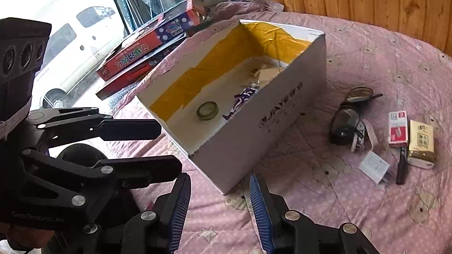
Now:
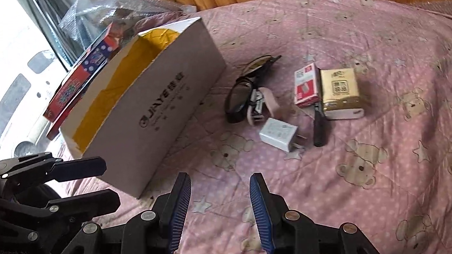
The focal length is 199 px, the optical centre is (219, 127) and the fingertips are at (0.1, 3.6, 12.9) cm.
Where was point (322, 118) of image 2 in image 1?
[405, 162]
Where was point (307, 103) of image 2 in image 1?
[397, 145]
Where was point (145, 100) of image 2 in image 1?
[271, 101]
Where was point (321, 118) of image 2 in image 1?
[404, 162]
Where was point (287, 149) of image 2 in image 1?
[377, 181]
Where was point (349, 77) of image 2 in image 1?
[429, 134]
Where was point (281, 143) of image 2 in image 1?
[376, 176]
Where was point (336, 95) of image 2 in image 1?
[419, 146]
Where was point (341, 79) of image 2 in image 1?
[424, 133]
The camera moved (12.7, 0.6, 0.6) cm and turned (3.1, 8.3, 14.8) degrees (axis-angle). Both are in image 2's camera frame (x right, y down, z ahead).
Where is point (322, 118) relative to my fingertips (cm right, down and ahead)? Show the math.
In image 1: (405, 162)
Lens distortion: too large to triangulate
Depth by eye ≈ 23.1 cm
Right of the camera ≈ 13.2 cm
Down from the camera ≈ -1.1 cm
From the fingertips = (right, down, depth) − fingertips = (13.2, -1.1, 23.1) − (0.1, 3.6, 12.9) = (13.1, -4.7, 10.2) cm
Between the fingers? no
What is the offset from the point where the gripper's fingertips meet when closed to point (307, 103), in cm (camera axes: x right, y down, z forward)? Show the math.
In image 1: (397, 145)
Lens distortion: too large to triangulate
Depth by eye ≈ 24.9 cm
Right of the camera ≈ 11.9 cm
Down from the camera ≈ -3.2 cm
From the fingertips = (right, down, depth) − fingertips = (11.9, -3.2, 24.9) − (0.1, 3.6, 12.9) = (11.8, -6.8, 12.0) cm
Between the fingers? no
